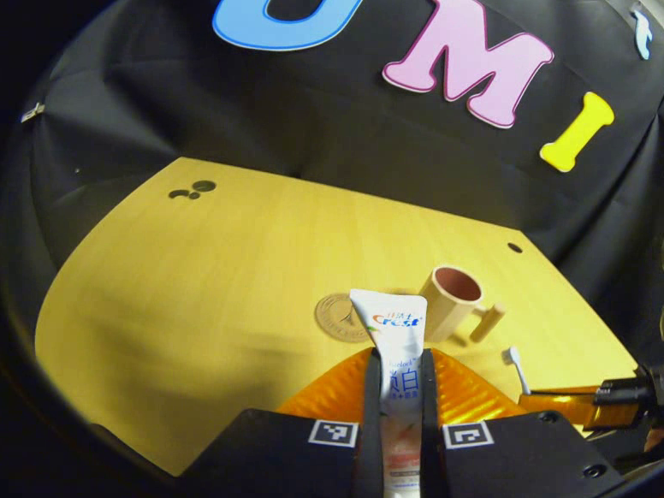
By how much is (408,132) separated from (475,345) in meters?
0.509

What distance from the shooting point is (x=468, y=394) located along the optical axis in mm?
85

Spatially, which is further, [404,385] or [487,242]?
[487,242]

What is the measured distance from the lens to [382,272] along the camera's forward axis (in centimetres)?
45.0

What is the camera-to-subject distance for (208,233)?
42.4 centimetres

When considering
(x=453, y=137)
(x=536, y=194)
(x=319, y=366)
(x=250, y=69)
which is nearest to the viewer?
(x=319, y=366)

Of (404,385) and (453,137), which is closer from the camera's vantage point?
(404,385)

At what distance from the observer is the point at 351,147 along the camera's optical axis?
58.5 cm

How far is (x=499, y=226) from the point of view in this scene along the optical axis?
0.748 m

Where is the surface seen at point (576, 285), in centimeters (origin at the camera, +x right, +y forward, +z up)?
(89.2, 71.5, -17.9)

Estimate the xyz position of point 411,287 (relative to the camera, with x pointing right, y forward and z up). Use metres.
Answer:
(0.128, 0.435, -0.073)

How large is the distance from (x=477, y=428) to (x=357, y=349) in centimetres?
26.8

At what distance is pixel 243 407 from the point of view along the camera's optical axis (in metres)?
0.222

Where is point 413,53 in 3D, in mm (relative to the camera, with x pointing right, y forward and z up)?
(128, 393, 438)

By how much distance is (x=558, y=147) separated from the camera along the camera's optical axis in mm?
501

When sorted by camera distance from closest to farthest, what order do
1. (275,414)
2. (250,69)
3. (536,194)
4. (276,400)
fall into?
1. (275,414)
2. (276,400)
3. (250,69)
4. (536,194)

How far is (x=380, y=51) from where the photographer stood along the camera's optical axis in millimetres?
398

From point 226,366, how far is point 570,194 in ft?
3.273

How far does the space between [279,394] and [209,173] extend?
539 millimetres

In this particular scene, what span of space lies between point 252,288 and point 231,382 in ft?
0.493

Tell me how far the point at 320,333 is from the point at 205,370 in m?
0.151

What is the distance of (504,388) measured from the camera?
0.276m

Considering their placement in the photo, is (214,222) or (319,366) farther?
(214,222)
